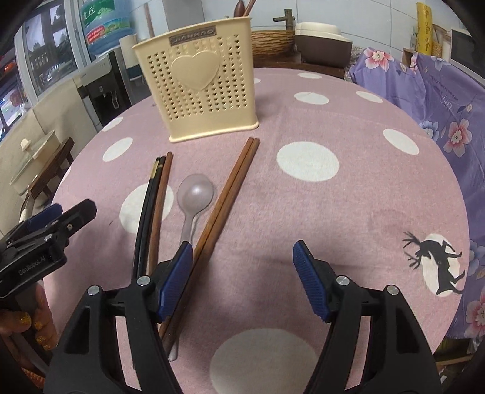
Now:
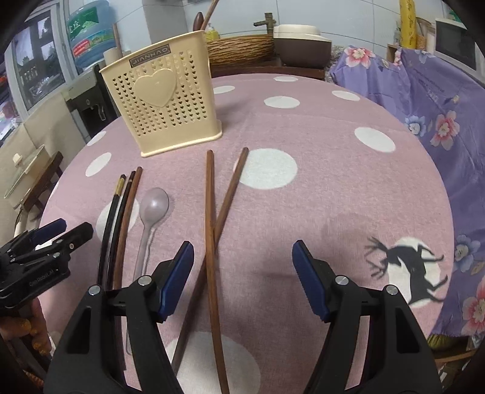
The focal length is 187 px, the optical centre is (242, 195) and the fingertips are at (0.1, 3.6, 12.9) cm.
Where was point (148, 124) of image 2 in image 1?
[182, 107]
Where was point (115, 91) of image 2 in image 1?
[149, 70]
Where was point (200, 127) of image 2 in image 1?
[238, 115]
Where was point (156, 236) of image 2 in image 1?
[198, 226]
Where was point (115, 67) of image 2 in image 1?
[152, 44]
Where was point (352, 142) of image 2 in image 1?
[382, 142]
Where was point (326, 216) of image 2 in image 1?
[370, 211]
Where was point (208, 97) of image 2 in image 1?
[250, 85]
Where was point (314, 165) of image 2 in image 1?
[353, 162]
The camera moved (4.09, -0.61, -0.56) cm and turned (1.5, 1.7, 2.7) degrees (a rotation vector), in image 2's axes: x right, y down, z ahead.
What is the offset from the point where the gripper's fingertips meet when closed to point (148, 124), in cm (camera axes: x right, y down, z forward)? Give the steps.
Same point in image 1: (182, 107)
Lens distortion: too large to triangulate
Depth: about 22.3 cm
Right of the camera: about -13.2 cm
Down from the camera: about -10.0 cm
Offset = (right, down, depth) - fingertips = (-13.2, -10.0, 22.3) - (0.1, 3.6, 12.9) = (-13.3, -13.6, 9.4) cm
Between the fingers? no
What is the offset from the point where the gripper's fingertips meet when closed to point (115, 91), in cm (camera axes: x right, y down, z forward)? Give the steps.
Same point in image 1: (149, 70)
Lens distortion: too large to triangulate
Depth: about 17.1 cm
Right of the camera: about -16.6 cm
Down from the camera: about -13.5 cm
Offset = (right, down, depth) - fingertips = (-16.6, -13.5, 17.1) - (0.1, 3.6, 12.9) = (-16.7, -17.1, 4.2) cm
Between the fingers? no
